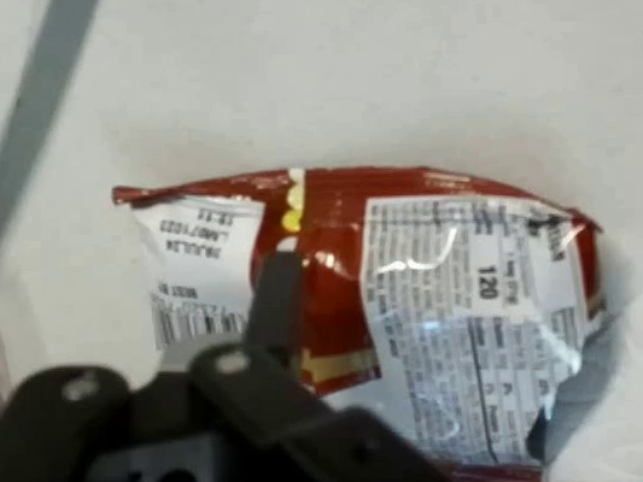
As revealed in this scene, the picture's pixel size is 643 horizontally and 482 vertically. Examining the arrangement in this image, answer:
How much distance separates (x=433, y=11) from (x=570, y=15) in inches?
1.02

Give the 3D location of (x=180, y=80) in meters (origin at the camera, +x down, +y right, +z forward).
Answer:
(-0.035, -0.031, 0.193)

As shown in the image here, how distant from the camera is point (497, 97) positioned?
0.173 metres

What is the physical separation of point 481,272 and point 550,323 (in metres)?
0.016

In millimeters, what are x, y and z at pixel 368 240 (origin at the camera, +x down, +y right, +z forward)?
(0, 10, 178)

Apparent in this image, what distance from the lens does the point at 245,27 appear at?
0.184 metres

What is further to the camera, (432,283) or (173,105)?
(173,105)

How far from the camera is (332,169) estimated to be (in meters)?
0.189

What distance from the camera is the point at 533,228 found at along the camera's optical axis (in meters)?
0.167

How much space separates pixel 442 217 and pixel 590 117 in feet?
0.113

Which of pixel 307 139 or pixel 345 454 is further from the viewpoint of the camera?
pixel 307 139

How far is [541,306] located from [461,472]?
55 mm

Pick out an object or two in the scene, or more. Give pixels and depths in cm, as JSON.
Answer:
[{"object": "desk", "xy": [337, 6], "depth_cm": 17.6}]

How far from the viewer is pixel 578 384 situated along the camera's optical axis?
0.629 feet

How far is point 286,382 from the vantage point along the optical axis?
4.56 inches

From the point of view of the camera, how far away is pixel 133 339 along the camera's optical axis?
8.95 inches

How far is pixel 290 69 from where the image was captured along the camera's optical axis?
184 millimetres

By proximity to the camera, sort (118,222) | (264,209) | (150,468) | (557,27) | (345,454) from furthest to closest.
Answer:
(118,222)
(264,209)
(557,27)
(150,468)
(345,454)
